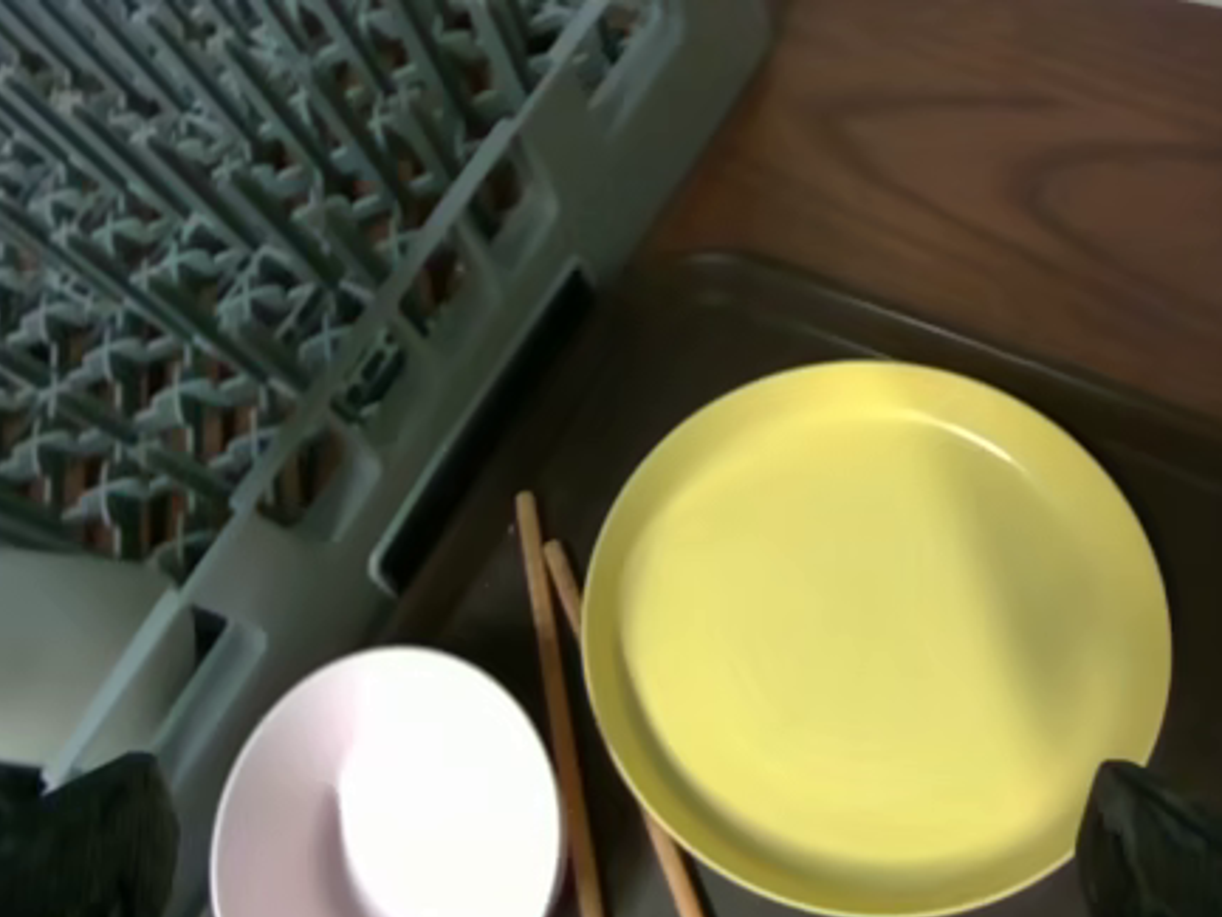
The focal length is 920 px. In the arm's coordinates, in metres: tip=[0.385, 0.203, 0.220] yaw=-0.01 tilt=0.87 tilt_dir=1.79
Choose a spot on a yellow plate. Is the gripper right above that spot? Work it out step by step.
Yellow plate: pixel (879, 616)
Where the gripper would land: (794, 882)
Offset right in the picture ≈ 0.034 m
Offset up in the picture ≈ 0.085 m
Picture right, in the arm's axes = (cos(yaw), sin(yaw)) = (cos(-0.01), sin(-0.01)) = (1.000, -0.010)
Picture up, in the arm's axes = (-sin(yaw), cos(yaw)) = (0.010, 1.000)
Move = offset right × picture right + offset up × picture up = 0.034 × (1.000, -0.010) + 0.085 × (0.010, 1.000) = (0.035, 0.085) m
New position = tip + move = (0.385, 0.203) + (0.035, 0.085) = (0.420, 0.288) m
Length of the move = √(0.035² + 0.085²) = 0.092 m
Lined up (within 0.02 m)? 0.092 ≥ 0.02, so no
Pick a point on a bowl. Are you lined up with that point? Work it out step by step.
Bowl: pixel (388, 816)
Where the gripper would land: (794, 882)
Offset right in the picture ≈ -0.145 m
Offset up in the picture ≈ 0.023 m
Picture right, in the arm's axes = (cos(yaw), sin(yaw)) = (cos(-0.01), sin(-0.01)) = (1.000, -0.010)
Picture up, in the arm's axes = (-sin(yaw), cos(yaw)) = (0.010, 1.000)
Move = offset right × picture right + offset up × picture up = -0.145 × (1.000, -0.010) + 0.023 × (0.010, 1.000) = (-0.145, 0.024) m
New position = tip + move = (0.385, 0.203) + (-0.145, 0.024) = (0.240, 0.227) m
Length of the move = √((-0.145)² + 0.024²) = 0.147 m
Lined up (within 0.02 m)? 0.147 ≥ 0.02, so no
